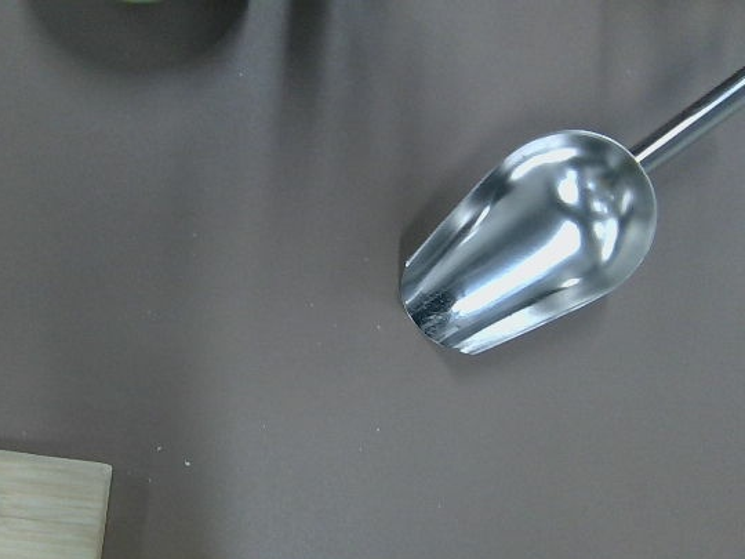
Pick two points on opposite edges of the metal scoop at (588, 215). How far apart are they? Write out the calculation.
Actual span ≈ 9.3 cm
Edge pixels: (548, 136), (621, 281)
Apparent span = sqrt((621 - 548)^2 + (281 - 136)^2) = 162 px
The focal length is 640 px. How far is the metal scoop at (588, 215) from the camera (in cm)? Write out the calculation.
Depth = focal length * actual span / apparent span = 640 * 9.3 / 162 = 36.7 cm
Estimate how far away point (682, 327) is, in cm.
40.5
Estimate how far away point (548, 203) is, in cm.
37.4
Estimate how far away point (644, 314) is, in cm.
40.3
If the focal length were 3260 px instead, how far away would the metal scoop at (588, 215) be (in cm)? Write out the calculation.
Depth = focal length * actual span / apparent span = 3260 * 9.3 / 162 = 187.1 cm
